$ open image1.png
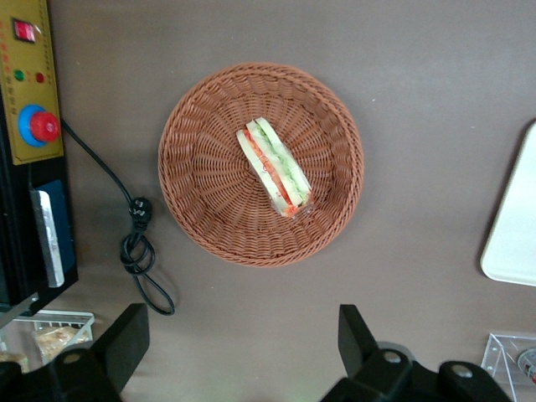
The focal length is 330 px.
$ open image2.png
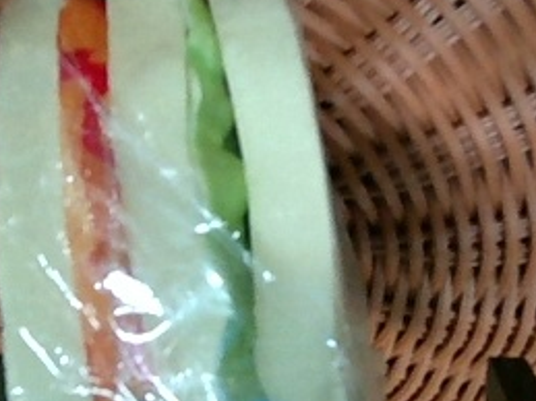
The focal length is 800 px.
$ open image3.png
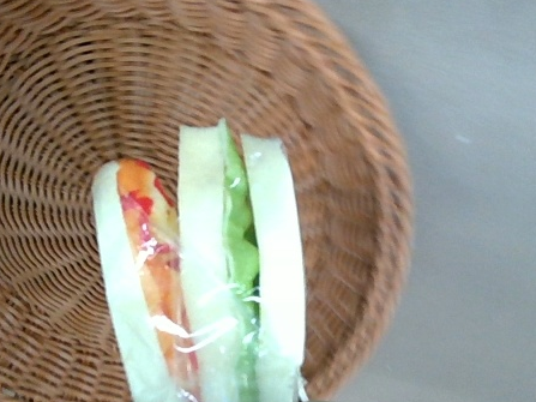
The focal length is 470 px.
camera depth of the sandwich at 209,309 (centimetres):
10.8
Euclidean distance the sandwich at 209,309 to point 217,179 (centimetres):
3.2
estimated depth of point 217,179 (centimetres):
11.6
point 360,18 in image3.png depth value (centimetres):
25.3
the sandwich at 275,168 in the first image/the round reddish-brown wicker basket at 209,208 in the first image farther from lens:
round reddish-brown wicker basket
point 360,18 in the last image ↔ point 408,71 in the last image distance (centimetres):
3.9
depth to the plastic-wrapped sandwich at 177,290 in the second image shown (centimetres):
11.7
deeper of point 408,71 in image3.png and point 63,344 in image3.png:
point 63,344 in image3.png
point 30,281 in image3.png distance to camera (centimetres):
30.0
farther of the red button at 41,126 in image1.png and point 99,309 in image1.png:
point 99,309 in image1.png
